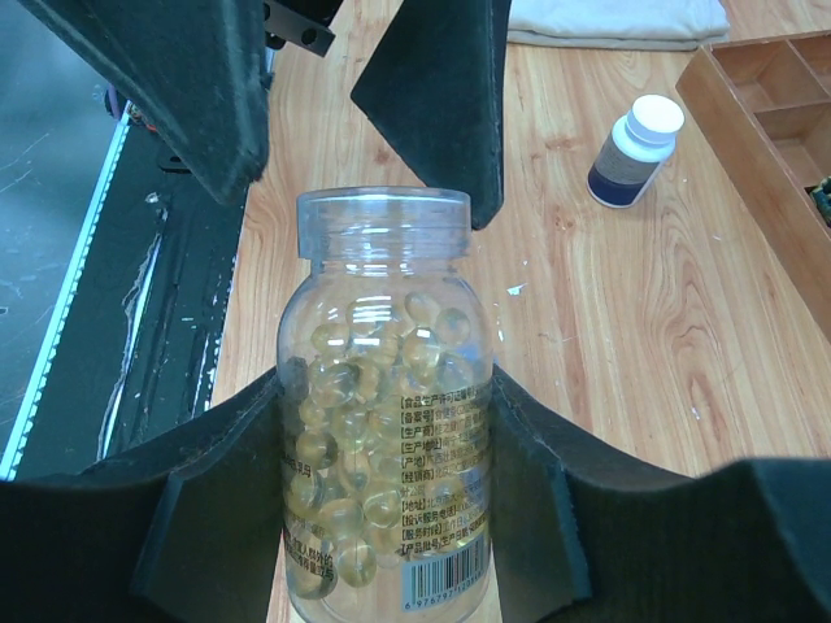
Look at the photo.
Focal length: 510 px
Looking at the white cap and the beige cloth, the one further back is the beige cloth.
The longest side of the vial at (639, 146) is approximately 9.5cm.
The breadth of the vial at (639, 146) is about 4.7cm.
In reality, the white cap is 3.7cm wide.
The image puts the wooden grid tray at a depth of 51.0cm.
